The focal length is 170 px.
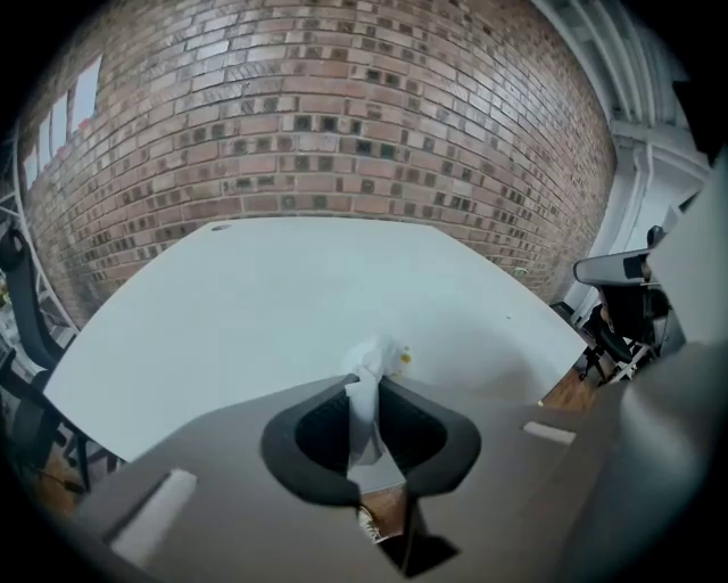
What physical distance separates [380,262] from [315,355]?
19.7 cm

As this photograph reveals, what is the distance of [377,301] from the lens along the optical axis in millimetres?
202

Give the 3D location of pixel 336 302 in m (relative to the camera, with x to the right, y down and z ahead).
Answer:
(-0.031, 0.013, 0.193)

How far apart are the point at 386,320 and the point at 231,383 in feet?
0.495

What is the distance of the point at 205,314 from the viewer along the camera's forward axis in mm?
148

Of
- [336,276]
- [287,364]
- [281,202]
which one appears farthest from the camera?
[281,202]

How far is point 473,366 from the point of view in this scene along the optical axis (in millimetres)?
138

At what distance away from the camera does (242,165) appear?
0.380 meters

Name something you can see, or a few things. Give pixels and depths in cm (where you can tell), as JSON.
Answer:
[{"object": "table", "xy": [284, 308], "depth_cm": 17.6}, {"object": "crumpled white tissue", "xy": [370, 387]}, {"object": "brick wall", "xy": [330, 125]}]

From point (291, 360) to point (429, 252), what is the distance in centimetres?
34.5

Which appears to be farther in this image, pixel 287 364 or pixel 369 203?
pixel 369 203

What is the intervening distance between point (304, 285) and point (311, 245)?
0.452 feet

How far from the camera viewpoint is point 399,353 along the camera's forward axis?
0.146 m

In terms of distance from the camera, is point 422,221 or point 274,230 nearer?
point 274,230

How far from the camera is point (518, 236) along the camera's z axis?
2.518 ft

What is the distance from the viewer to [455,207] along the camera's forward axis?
0.608 meters

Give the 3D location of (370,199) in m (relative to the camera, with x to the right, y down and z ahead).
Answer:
(0.023, -0.308, 0.536)

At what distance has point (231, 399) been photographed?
0.093 meters
